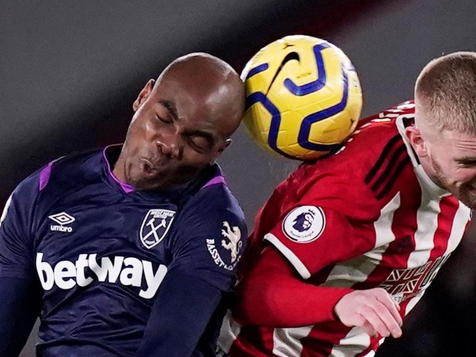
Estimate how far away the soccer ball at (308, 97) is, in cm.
1293.8
